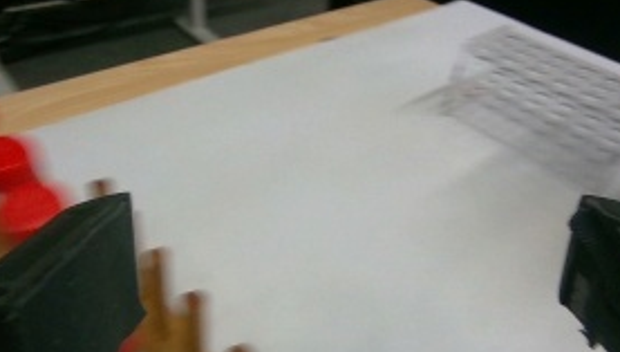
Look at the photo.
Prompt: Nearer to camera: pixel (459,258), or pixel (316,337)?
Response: pixel (316,337)

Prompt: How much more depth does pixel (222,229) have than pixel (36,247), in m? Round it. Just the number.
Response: 0.26

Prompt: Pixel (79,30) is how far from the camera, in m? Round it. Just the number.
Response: 1.88

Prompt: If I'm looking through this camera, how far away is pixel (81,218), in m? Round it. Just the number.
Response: 0.08

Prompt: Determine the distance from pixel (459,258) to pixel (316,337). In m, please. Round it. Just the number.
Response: 0.12

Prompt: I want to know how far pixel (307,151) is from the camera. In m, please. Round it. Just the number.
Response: 0.41

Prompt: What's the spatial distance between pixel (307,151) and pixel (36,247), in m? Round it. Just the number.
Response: 0.34

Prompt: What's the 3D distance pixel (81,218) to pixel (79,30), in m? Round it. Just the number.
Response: 2.06

